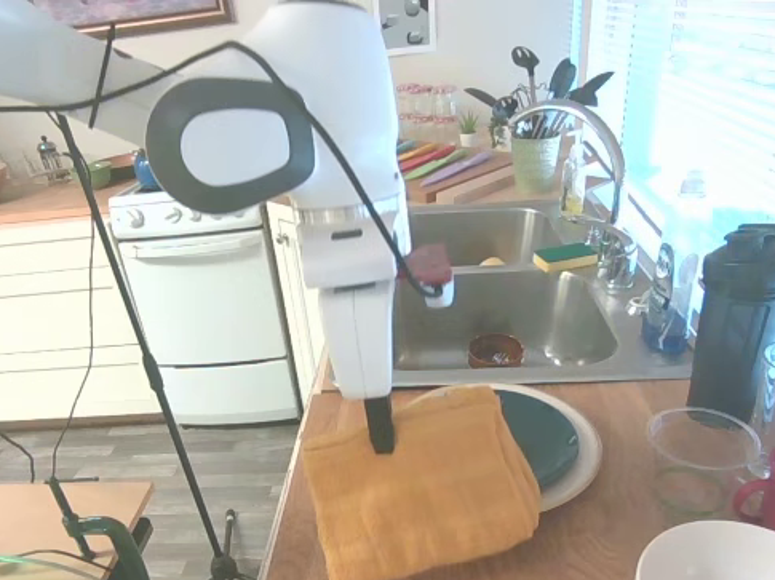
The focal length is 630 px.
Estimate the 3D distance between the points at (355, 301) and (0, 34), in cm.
30.0
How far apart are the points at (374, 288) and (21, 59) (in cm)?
30.1
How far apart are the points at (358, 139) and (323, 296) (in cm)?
10.8
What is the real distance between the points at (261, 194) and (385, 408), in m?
0.210
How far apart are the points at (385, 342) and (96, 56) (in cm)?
31.2
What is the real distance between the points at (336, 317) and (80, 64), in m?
0.279
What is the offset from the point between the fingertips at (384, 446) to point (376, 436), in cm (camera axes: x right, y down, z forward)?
-0.8, -1.0, -1.6
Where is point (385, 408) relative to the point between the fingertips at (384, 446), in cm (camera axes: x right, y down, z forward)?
0.0, -3.6, -3.4
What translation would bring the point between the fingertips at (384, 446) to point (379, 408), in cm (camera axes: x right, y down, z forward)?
-0.6, -3.6, -3.4
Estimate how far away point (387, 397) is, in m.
0.530
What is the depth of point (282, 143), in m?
0.406
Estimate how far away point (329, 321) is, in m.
0.425
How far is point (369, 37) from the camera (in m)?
0.411
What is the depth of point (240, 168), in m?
0.408
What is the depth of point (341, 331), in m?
0.425
